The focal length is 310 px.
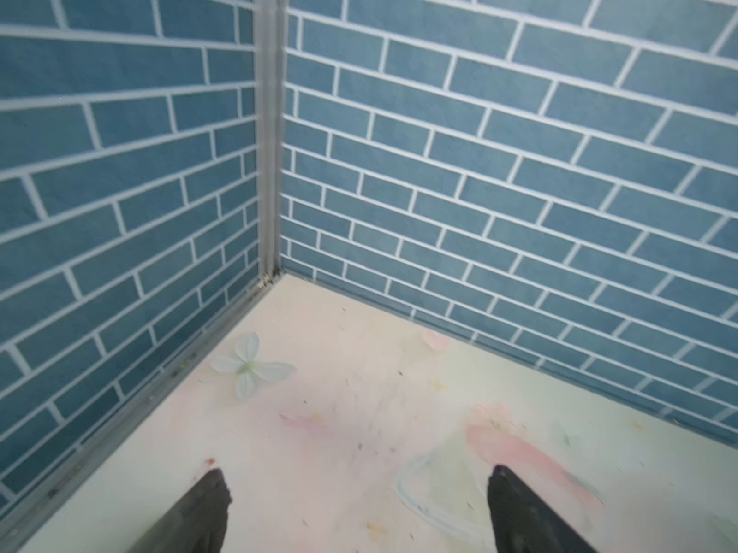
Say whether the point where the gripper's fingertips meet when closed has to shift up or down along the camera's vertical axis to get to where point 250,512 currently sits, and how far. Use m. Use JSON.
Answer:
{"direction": "down", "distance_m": 0.169}

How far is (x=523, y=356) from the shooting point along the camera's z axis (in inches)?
23.31

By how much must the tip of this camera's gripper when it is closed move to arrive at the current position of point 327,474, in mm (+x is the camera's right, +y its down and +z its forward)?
(-44, 158, 255)

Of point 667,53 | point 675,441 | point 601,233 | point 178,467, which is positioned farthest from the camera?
point 675,441

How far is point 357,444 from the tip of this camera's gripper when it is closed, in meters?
0.323

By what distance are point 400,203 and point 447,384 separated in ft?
0.936

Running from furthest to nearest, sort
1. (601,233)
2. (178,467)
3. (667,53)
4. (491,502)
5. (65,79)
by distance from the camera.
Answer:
(601,233)
(667,53)
(178,467)
(65,79)
(491,502)

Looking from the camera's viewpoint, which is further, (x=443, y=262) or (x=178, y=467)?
(x=443, y=262)

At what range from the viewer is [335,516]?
31.2cm

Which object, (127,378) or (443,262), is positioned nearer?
(127,378)

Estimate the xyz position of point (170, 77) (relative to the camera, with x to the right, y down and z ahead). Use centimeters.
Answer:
(-21.2, -19.7, 33.7)

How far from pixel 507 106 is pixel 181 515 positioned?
49.7 cm

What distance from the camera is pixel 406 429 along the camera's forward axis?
412 millimetres

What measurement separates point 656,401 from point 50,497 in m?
0.870

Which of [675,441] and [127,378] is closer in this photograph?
[127,378]

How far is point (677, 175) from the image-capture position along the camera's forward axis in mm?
410

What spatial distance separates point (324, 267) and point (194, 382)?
0.319 m

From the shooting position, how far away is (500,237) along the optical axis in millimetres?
508

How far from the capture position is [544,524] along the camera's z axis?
0.219 ft

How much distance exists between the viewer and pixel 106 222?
1.008 ft

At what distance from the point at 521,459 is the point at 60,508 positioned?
528mm

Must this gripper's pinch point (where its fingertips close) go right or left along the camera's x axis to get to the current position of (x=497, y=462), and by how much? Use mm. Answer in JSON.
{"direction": "right", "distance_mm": 175}

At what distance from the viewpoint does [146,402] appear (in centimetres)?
37.8

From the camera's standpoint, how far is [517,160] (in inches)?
17.85

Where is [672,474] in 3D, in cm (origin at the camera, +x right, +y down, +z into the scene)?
(43.9, 26.8, 44.9)

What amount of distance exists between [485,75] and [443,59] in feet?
0.190

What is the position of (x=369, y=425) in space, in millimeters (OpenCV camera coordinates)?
(0, 188, 405)
